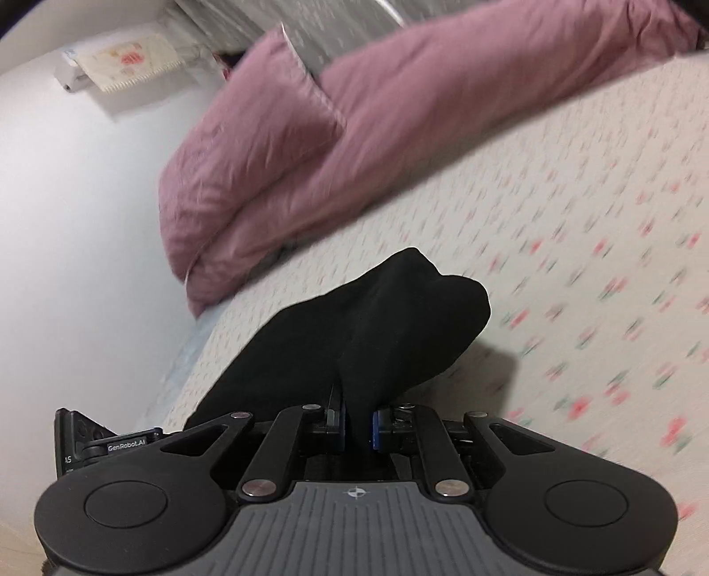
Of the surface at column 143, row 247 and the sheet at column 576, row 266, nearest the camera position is the sheet at column 576, row 266.
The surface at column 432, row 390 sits 22.7 centimetres from the camera.
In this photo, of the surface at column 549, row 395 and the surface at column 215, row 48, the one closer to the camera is the surface at column 549, row 395.
